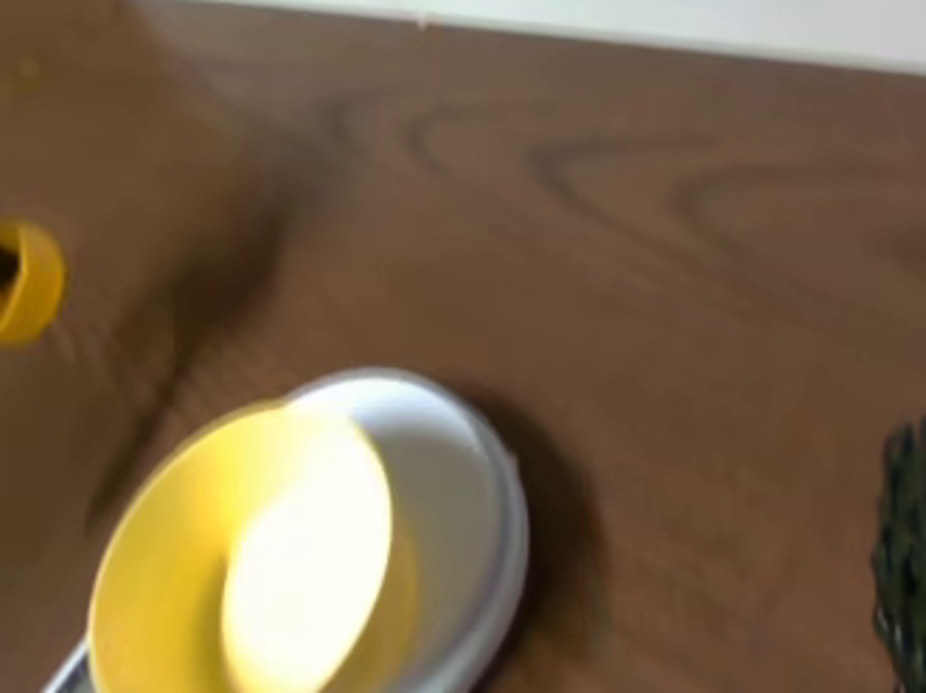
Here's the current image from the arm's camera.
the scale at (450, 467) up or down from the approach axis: Down.
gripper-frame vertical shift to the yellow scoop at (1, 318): Down by 154 mm.
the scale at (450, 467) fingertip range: 262 mm.
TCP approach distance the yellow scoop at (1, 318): 319 mm.
